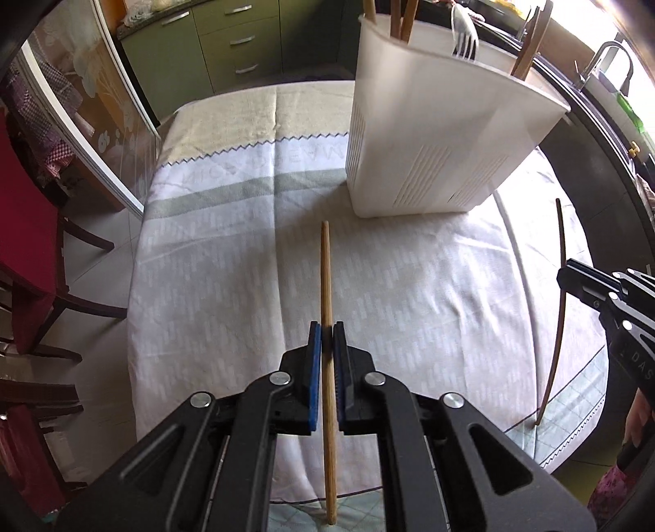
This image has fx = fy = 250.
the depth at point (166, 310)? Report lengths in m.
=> 0.183 m
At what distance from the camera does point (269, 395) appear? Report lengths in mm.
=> 70 mm
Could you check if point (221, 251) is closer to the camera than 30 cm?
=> Yes
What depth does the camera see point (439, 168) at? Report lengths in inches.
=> 6.0 in
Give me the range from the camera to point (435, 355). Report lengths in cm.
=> 18.1 cm
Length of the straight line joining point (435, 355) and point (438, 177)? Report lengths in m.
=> 0.138 m
